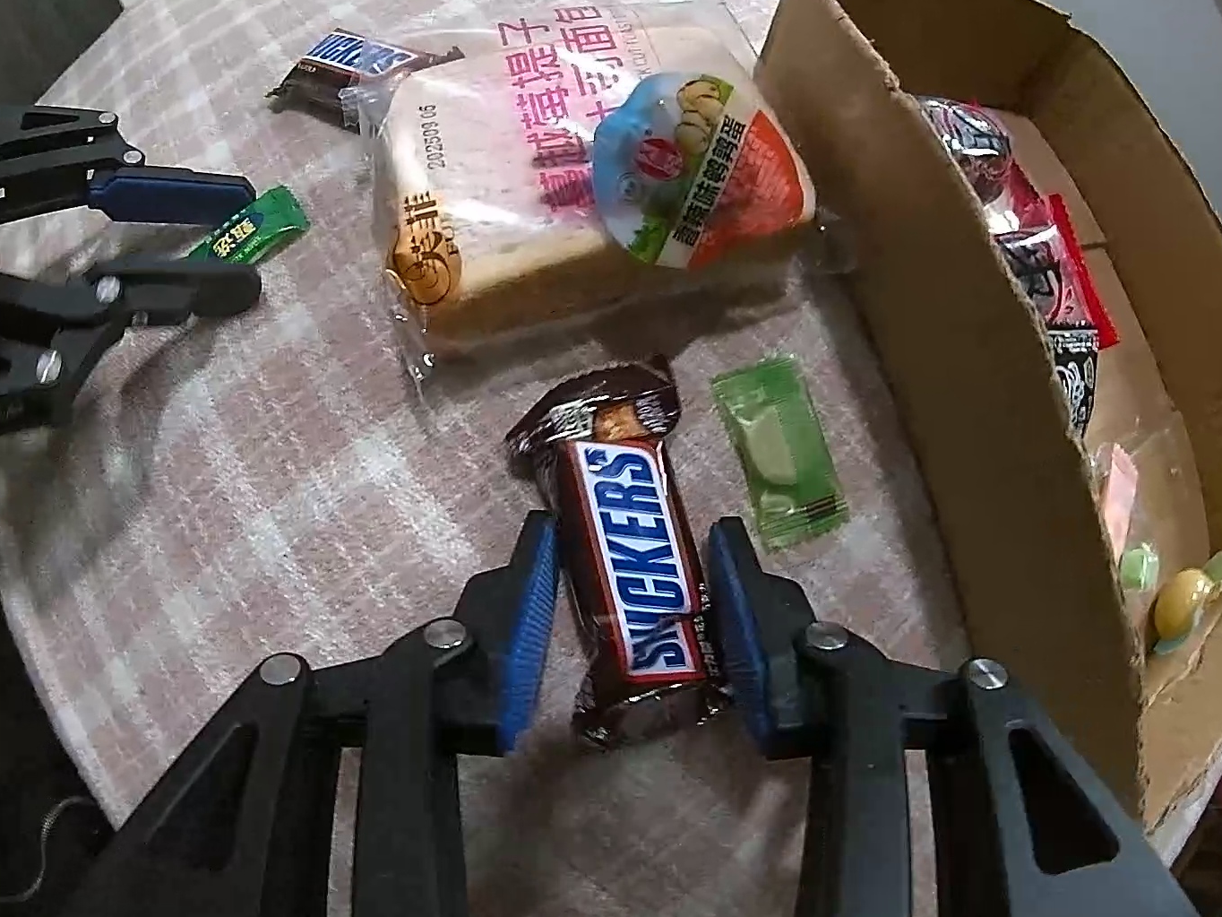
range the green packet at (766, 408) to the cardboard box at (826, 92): 8.5 cm
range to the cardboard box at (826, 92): 12.3 cm
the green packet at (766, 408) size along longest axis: 4.6 cm
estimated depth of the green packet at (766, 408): 13.7 cm
